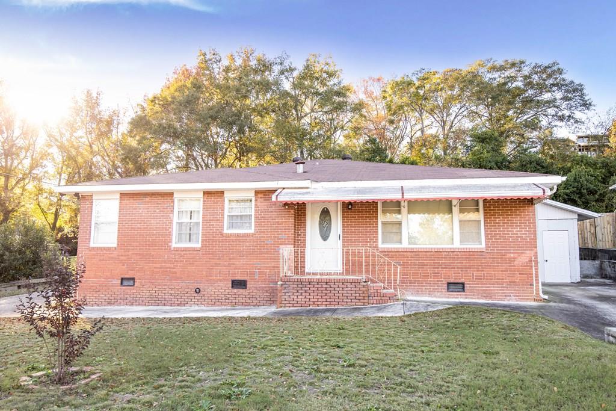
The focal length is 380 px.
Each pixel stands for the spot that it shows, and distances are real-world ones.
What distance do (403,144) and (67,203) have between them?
30.3m

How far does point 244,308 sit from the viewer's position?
36.5 feet

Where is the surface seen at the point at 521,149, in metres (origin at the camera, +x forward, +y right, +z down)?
(28.91, 16.17, -4.23)

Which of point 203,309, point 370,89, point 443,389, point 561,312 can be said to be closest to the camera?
point 443,389

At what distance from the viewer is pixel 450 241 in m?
11.1

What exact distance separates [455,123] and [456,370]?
3052cm

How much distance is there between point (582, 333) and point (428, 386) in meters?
4.21

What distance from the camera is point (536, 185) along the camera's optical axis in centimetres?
1021

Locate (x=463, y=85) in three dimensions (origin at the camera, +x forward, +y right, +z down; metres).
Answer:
(31.66, 12.88, -9.97)

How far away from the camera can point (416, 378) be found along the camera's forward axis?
203 inches

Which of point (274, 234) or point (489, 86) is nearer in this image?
point (274, 234)

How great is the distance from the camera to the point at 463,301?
10.2 metres

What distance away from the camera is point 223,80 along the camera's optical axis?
31922mm

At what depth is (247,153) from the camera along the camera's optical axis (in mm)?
30672

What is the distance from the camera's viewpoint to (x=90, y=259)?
12.5 meters

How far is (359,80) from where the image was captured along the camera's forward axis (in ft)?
112

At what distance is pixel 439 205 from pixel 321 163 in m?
5.88

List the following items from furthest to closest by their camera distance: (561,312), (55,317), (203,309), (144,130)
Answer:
(144,130)
(203,309)
(561,312)
(55,317)

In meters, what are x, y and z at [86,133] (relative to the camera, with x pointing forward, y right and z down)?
(32.56, -18.84, -6.10)

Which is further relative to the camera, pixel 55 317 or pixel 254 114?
pixel 254 114

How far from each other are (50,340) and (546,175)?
12632 millimetres

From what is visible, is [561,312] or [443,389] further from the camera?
[561,312]

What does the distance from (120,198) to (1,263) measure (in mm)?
10696
